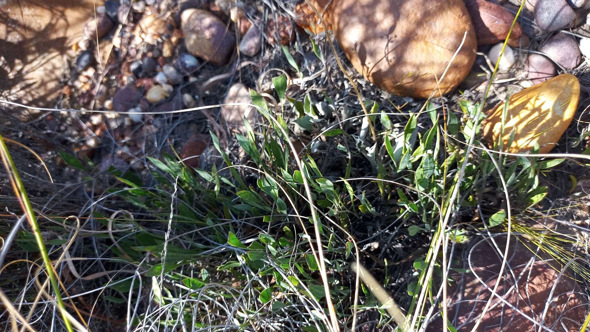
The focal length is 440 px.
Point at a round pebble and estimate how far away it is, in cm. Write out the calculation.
Position in the image: (563, 50)
Opposite edges: (547, 39), (580, 62)
Size in pixels = √((580 − 547)² + (62 − 39)²) = 40 px
True size ≈ 5.3 cm
Distance = focal length × true size ÷ size in pixels = 440 × 5.3 ÷ 40 = 58.3 cm
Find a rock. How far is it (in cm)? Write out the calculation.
Position in the image: (535, 115)
Opposite edges: (489, 144), (579, 88)
Size in pixels = √((579 − 489)² + (144 − 88)²) = 106 px
True size ≈ 12.2 cm
Distance = focal length × true size ÷ size in pixels = 440 × 12.2 ÷ 106 = 50.6 cm
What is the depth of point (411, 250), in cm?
49.9
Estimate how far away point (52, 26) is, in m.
0.783
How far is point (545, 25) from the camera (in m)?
0.587
